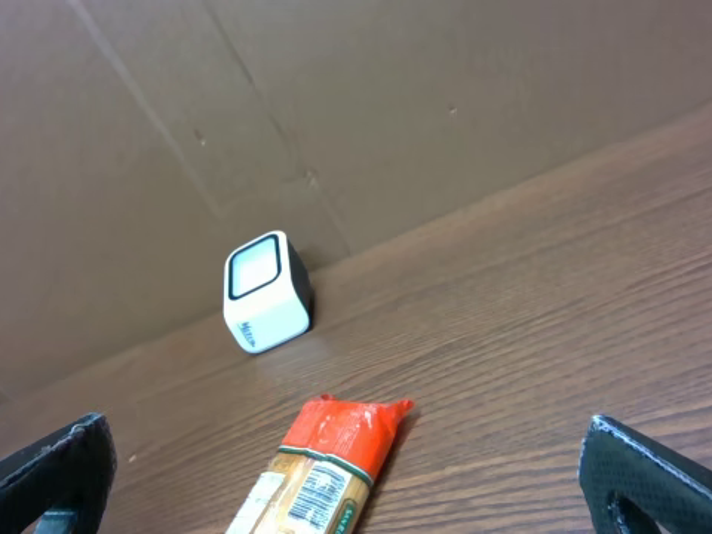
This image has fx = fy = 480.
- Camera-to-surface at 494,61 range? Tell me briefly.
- Measured from the camera, the surface at 494,61 is 53.9cm away.
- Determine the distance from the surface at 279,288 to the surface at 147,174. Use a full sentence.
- The vector from the surface at 279,288 to the surface at 147,174 has a length of 27.8cm.
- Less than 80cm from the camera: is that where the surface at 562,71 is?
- yes
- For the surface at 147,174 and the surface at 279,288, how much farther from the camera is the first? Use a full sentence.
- Compared with the surface at 279,288, the surface at 147,174 is farther from the lens by 11.9cm.
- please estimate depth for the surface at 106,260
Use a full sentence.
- From where the picture was taken, the surface at 106,260 is about 73.0cm away.
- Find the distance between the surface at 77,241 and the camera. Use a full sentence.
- The camera's distance to the surface at 77,241 comes out to 71.7cm.
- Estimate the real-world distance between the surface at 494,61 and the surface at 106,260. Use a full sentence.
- The surface at 106,260 lies at a distance from the surface at 494,61 of about 61.4cm.
